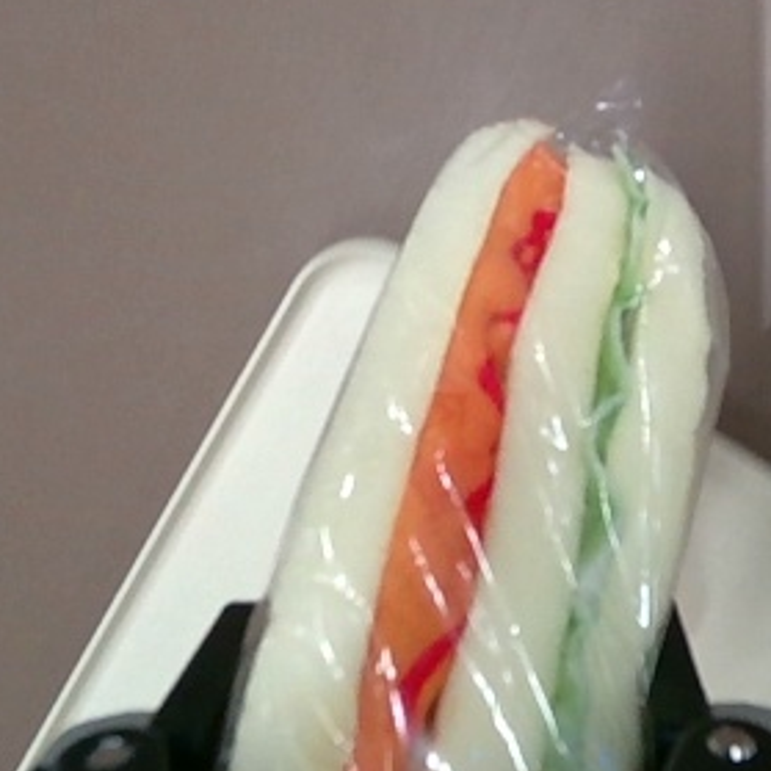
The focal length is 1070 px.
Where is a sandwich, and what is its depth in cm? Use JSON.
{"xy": [435, 741], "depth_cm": 11.8}
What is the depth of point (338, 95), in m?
0.432
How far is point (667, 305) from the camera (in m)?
0.158
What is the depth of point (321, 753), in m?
0.116
